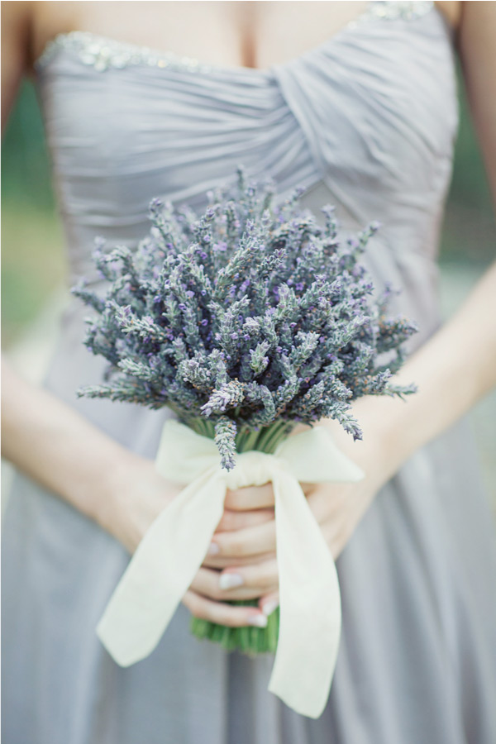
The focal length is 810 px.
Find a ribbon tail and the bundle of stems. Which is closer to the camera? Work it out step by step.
Ribbon tail: pixel (303, 604), depth ≈ 48.3 cm
Bundle of stems: pixel (245, 633), depth ≈ 53.3 cm
Comparison: 48.3 < 53.3
Closer: ribbon tail
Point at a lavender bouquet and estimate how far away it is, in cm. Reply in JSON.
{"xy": [244, 331], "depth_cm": 42.7}
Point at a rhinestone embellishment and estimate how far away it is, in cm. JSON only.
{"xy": [115, 53], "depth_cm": 64.3}
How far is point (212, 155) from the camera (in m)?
0.638
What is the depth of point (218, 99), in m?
0.636
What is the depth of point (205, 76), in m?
0.639
